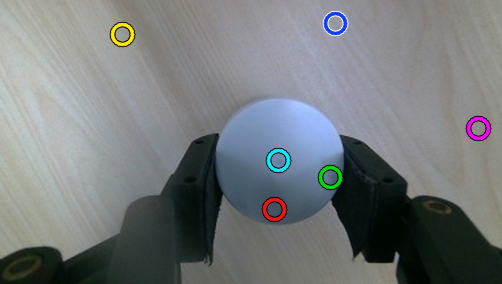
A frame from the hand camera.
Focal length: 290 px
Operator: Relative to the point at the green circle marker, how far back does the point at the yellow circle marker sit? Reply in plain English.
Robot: About 5.6 centimeters.
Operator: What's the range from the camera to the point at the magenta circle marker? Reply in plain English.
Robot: Looks like 14.6 centimeters.
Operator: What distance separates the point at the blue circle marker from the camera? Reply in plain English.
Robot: It's roughly 13.8 centimeters from the lens.
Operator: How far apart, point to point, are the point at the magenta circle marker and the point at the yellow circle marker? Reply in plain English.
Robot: Straight line: 18.6 centimeters.
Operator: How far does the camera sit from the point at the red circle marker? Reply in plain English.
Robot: Looks like 8.3 centimeters.
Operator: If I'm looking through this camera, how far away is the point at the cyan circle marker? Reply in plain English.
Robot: The depth is 8.1 centimeters.
